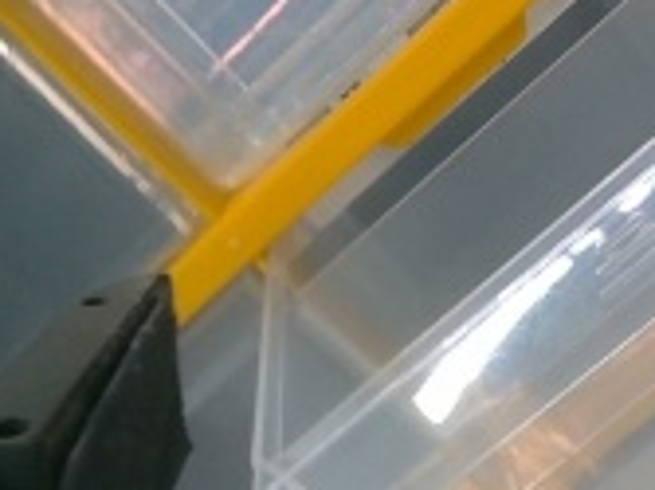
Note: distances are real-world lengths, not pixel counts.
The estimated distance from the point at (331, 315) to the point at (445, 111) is 5.4 cm.
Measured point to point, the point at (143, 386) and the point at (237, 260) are 10.8 cm apart.
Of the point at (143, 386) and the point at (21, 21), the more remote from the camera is the point at (21, 21).
